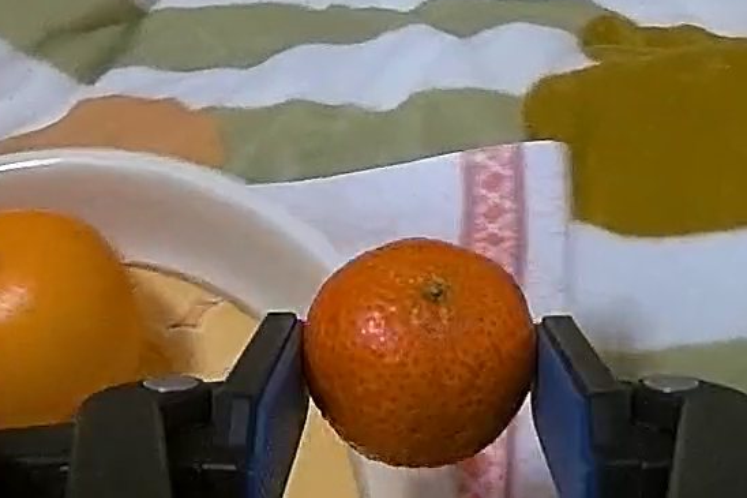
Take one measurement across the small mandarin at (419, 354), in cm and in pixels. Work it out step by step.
Physical size ≈ 3.2 cm
Edge pixels: (419, 239), (419, 468)
Size in pixels = 468 - 239 = 229 px
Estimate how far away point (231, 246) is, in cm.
26.1
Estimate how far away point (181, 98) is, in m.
0.556
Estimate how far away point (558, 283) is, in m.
0.274
